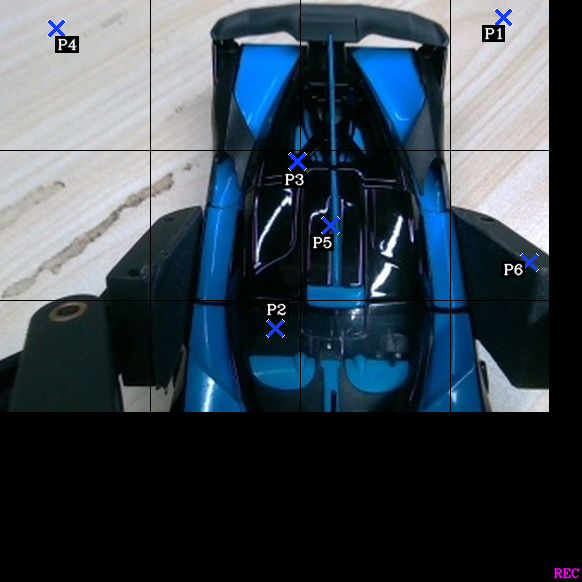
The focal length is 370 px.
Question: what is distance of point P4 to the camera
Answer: 0.166 m

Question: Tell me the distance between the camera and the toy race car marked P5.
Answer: 0.081 m

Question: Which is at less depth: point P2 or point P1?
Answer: Point P2

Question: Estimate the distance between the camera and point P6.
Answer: 0.065 m

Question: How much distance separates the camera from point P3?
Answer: 0.088 m

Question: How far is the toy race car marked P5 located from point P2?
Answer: 0.025 m

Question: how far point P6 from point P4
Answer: 0.194 m

